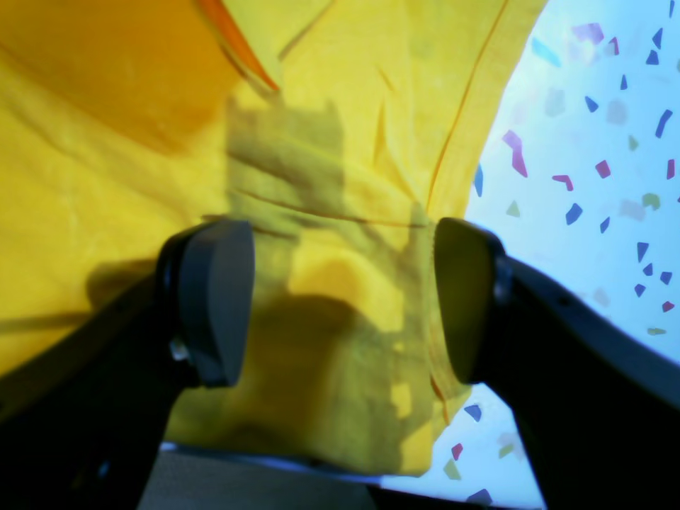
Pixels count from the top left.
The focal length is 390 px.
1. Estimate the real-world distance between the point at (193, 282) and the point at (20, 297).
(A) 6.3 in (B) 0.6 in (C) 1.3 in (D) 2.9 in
(D) 2.9 in
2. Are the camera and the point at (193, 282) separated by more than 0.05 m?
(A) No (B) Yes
(B) Yes
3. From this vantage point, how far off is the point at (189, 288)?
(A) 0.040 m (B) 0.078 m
(B) 0.078 m
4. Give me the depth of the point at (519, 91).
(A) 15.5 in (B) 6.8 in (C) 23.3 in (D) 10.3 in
(B) 6.8 in
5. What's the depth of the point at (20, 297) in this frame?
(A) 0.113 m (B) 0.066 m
(A) 0.113 m
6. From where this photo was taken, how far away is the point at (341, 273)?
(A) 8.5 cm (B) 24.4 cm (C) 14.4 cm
(C) 14.4 cm
